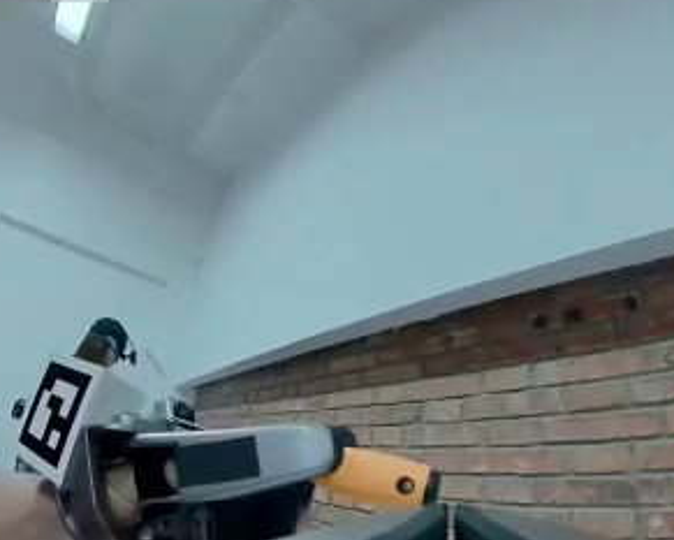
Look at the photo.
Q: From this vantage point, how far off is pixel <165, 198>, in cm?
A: 287.6 cm
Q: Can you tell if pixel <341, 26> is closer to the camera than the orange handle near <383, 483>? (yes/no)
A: no
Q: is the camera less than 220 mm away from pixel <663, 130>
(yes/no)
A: no
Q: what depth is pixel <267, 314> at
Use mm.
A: 1421 mm
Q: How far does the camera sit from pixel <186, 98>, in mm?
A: 2551 mm
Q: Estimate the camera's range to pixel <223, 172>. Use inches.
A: 122.5 in
